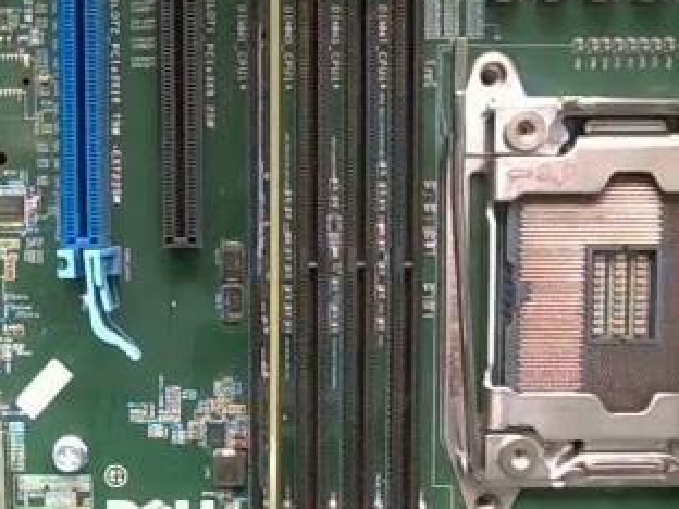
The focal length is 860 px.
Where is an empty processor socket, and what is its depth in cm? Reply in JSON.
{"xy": [625, 283], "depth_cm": 18.7}
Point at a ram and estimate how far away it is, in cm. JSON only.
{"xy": [268, 199], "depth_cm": 18.7}
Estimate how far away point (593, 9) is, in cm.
18.5
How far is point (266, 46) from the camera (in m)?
0.177
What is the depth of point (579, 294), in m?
0.186
